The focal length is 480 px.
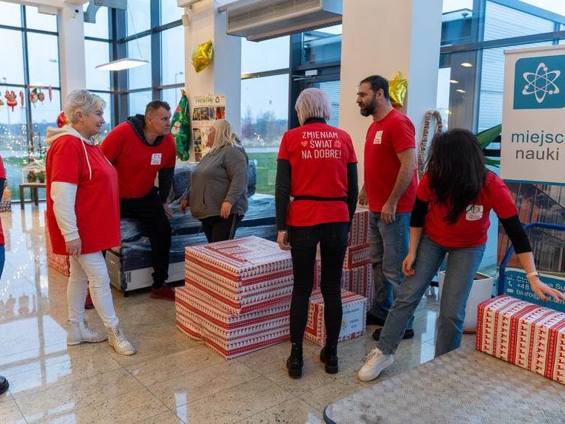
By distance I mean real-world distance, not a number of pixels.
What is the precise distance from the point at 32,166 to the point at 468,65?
7.64 m

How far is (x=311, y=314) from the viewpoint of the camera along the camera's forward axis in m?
3.11

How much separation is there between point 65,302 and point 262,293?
189 cm

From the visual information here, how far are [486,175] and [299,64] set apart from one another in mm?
4653

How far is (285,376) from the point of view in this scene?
2.66 meters

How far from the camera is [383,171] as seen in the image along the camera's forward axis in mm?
3051

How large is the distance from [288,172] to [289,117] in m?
4.20

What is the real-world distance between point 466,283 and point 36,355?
8.18 ft

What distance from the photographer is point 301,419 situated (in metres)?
2.24

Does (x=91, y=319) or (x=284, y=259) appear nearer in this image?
(x=284, y=259)

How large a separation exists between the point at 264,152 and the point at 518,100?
4670mm

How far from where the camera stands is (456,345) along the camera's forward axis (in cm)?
238

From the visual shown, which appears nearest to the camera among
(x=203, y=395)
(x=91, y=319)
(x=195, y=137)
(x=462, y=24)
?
(x=203, y=395)

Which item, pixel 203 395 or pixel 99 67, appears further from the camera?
pixel 99 67

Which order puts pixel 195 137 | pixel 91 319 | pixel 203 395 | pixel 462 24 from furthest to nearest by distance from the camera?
1. pixel 195 137
2. pixel 462 24
3. pixel 91 319
4. pixel 203 395

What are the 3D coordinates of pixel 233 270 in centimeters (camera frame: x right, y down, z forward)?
(-28, 33, 273)

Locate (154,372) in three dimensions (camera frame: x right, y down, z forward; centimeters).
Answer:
(-72, 90, 271)

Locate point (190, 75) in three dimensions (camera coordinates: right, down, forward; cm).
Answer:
(-126, -187, 662)

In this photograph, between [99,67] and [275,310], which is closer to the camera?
[275,310]

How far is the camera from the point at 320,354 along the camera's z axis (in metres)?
2.91

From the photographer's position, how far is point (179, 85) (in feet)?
29.5

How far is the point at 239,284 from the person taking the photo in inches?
107

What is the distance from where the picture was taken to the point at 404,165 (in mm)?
2883
